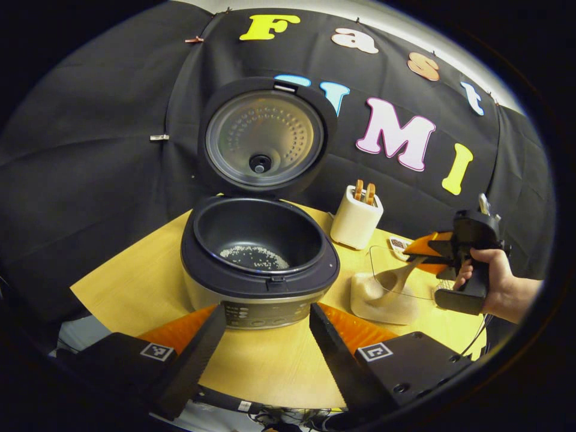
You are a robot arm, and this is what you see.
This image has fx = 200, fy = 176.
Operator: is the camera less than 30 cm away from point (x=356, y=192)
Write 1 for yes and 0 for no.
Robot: 0
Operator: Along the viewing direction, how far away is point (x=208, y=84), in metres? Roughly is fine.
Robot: 0.64 m.
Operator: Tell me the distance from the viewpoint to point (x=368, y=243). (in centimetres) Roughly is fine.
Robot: 61 cm.
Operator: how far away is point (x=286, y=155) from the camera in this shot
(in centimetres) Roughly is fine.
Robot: 33 cm.
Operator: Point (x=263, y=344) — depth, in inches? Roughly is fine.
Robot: 9 in.
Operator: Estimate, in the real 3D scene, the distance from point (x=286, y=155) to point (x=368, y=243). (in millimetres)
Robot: 464 mm.
